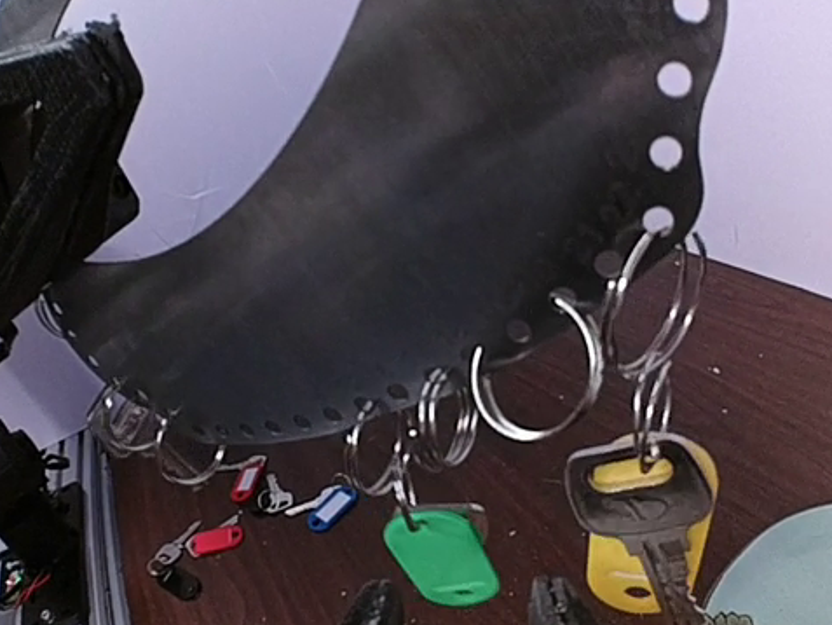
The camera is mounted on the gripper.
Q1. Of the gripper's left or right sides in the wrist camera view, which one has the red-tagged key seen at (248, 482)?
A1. Left

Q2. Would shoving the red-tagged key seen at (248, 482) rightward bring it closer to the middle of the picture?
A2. Yes

